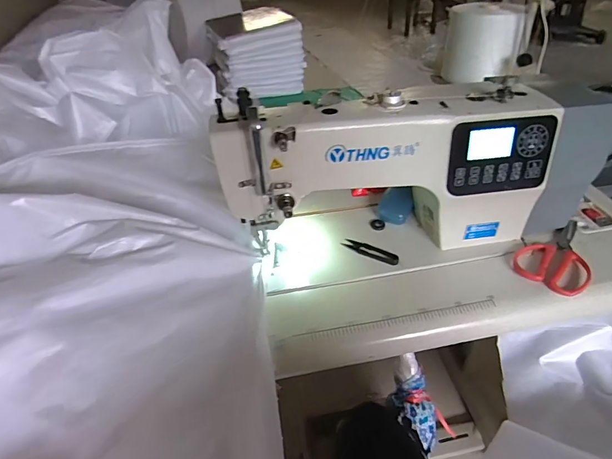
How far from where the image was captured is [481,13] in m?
0.84

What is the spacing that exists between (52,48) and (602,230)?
149.4 cm

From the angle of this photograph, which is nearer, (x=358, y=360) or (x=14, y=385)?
(x=14, y=385)

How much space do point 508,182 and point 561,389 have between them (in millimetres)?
437

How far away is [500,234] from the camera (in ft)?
2.09

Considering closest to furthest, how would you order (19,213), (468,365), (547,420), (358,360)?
(358,360)
(19,213)
(547,420)
(468,365)

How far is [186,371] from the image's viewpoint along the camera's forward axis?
1.564ft

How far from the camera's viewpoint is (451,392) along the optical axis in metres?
1.25

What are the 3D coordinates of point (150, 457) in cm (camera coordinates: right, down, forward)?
(-15.8, 23.2, 42.9)

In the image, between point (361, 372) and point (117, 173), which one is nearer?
point (117, 173)

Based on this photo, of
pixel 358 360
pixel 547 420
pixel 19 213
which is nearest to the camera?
pixel 358 360

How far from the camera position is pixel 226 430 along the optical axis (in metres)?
0.45

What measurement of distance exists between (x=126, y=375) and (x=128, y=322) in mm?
60

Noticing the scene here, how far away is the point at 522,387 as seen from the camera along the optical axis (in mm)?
749

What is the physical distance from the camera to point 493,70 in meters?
0.88

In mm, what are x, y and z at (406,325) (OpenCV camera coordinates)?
(136, 129, 537)

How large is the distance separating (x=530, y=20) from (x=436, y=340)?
69.4cm

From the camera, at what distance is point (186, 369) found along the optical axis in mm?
478

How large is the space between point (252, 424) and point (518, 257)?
1.511 ft

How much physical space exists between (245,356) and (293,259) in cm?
24.9

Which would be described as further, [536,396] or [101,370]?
[536,396]

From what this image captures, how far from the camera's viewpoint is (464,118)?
505 mm

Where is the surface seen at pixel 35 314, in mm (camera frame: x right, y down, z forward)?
(-294, 93, 470)
